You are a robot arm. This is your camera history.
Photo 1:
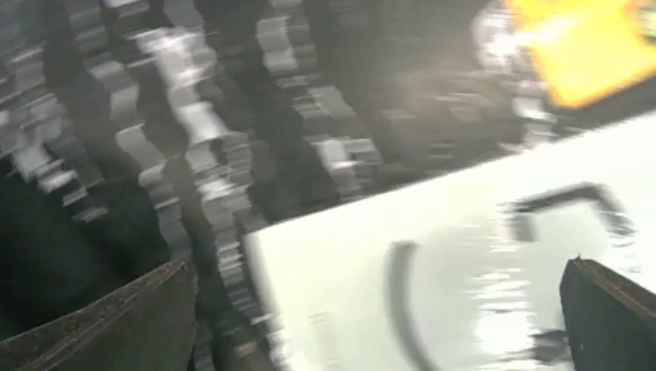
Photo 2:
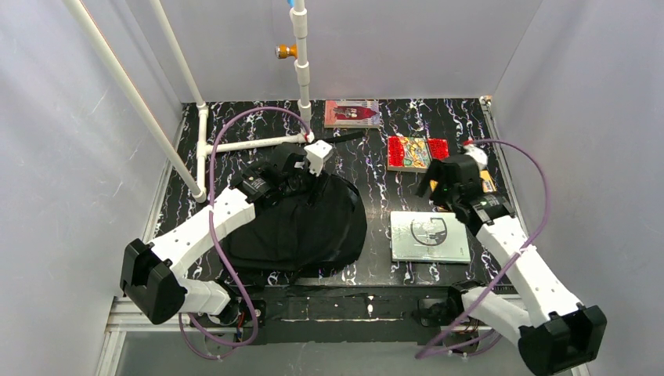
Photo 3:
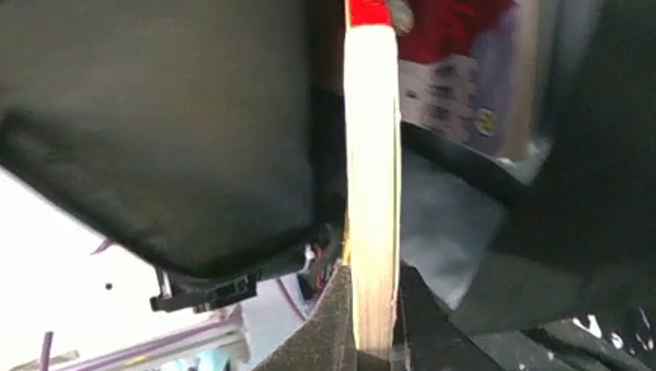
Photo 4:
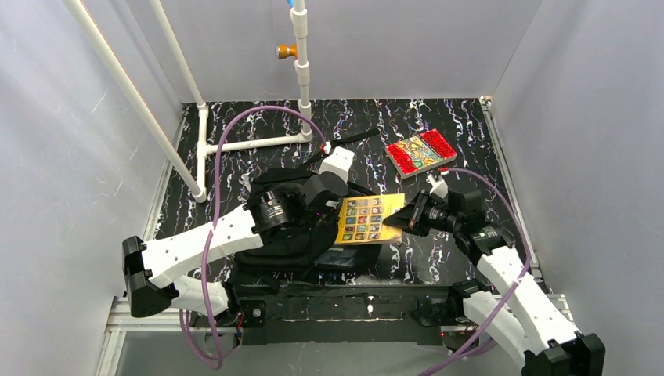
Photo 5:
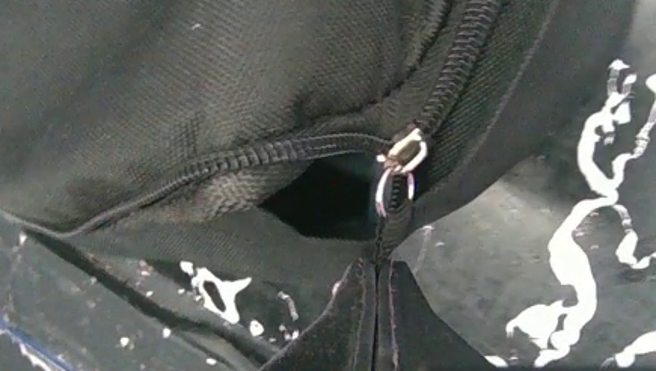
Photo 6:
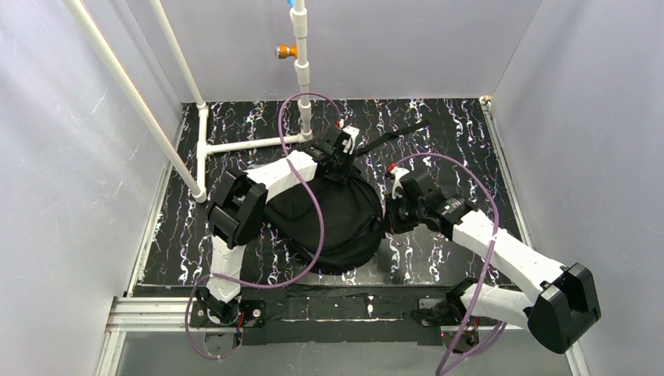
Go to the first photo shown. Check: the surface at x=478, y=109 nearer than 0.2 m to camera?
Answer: No
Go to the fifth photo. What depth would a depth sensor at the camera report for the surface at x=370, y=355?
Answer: Approximately 0.091 m.
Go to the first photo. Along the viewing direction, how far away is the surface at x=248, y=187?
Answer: About 0.326 m.
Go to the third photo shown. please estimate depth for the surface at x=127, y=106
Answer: 0.254 m, roughly.
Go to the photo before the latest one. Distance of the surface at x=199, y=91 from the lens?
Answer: 0.154 m.
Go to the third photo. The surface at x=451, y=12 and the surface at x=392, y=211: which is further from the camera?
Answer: The surface at x=451, y=12 is further away.
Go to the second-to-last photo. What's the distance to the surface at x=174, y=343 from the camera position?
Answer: Somewhere near 0.331 m.
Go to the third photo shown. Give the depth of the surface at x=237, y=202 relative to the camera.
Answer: It's about 0.318 m away.
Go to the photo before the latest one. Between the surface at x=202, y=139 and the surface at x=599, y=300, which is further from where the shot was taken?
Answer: Looks like the surface at x=599, y=300.
